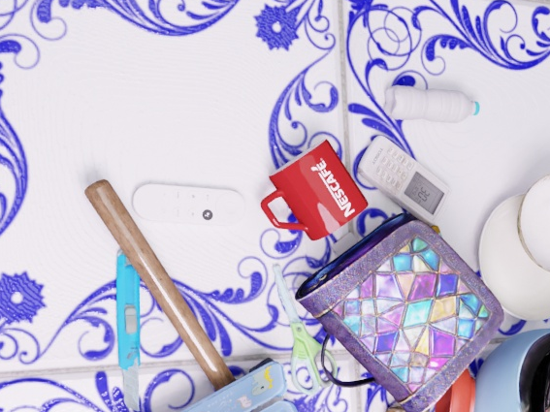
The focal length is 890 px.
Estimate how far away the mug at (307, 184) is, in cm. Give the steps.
Opposite edges: (272, 224), (349, 173)
Physical size across the line of sight ≈ 11.5 cm
Size in pixels = sqrt((349 - 272)^2 + (224 - 173)^2) = 92 px
Depth = focal length * physical size / size in pixels = 890 * 11.5 / 92 = 111.2 cm
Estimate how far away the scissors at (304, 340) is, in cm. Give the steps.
Opposite edges: (280, 266), (303, 392)
Physical size across the line of sight ≈ 16.3 cm
Size in pixels = sqrt((303 - 280)^2 + (392 - 266)^2) = 128 px
Depth = focal length * physical size / size in pixels = 890 * 16.3 / 128 = 113.3 cm
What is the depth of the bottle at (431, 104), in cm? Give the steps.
Opposite edges: (384, 101), (479, 109)
Physical size across the line of sight ≈ 12.8 cm
Size in pixels = sqrt((479 - 384)^2 + (109 - 101)^2) = 95 px
Depth = focal length * physical size / size in pixels = 890 * 12.8 / 95 = 119.9 cm
